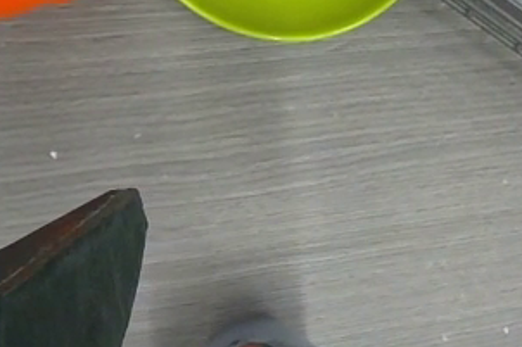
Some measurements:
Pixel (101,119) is 0.000 metres above the tabletop.
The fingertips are 0.206 metres off the tabletop.
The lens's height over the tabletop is 0.350 metres.
